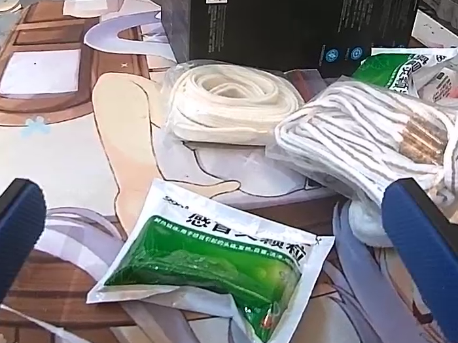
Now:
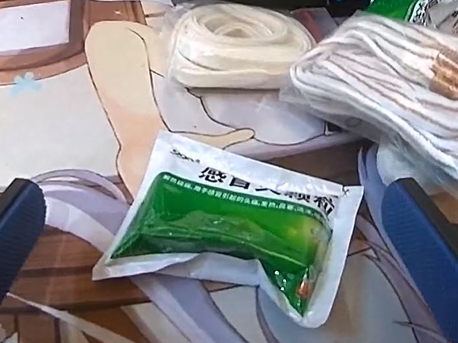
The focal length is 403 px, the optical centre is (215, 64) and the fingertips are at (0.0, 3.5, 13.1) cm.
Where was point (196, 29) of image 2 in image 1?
[193, 88]
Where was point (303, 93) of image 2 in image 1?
[287, 151]
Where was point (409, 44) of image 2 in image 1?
[384, 110]
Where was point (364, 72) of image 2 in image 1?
[340, 134]
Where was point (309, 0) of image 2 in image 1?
[302, 62]
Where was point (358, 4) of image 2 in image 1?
[348, 66]
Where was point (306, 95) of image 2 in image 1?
[289, 153]
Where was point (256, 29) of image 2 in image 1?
[249, 89]
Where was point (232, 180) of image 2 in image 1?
[215, 226]
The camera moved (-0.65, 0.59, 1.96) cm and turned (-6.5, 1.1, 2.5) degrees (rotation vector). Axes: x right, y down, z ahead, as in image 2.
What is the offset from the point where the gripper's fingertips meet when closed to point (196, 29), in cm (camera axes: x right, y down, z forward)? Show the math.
In image 1: (193, 88)
Lens distortion: small
With the camera's turn undone = (193, 88) rotated by (6.5, -1.1, -2.5) degrees = (185, 43)
Shift in y = 43 − 29 = 14 px
Pixels from centre = 43 − 64 = -21 px
Depth = (focal length × move down − pixels from centre × move ahead) / shift = (403 × 0.59 − (-21) × 1.96) / 14 = (237.77 − (-41.16)) / 14 = 278.93 / 14 = 19.9 cm
Right of the camera = (x − centre x) × depth / focal length = (196 − 215) × 19.9 / 403 = -0.9 cm
Down from the camera = (y − centre y) × depth / focal length = (29 − 64) × 19.9 / 403 = -1.7 cm
From the fingertips = (right, down, depth) − fingertips = (-0.9, -1.7, 19.9) − (0.0, 3.5, 13.1) = (-0.9, -5.2, 6.8) cm
If I closed now, would that point be between the fingertips? no
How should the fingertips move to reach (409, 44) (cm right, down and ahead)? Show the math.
In image 1: (384, 110)
Lens distortion: too large to triangulate
Estimated depth ≈ 14.2 cm
Right of the camera ≈ 7.5 cm
Down from the camera ≈ -0.8 cm
From the fingertips = (right, down, depth) − fingertips = (7.5, -0.8, 14.2) − (0.0, 3.5, 13.1) = (7.5, -4.3, 1.1) cm
If I closed now, would that point be between the fingertips? no
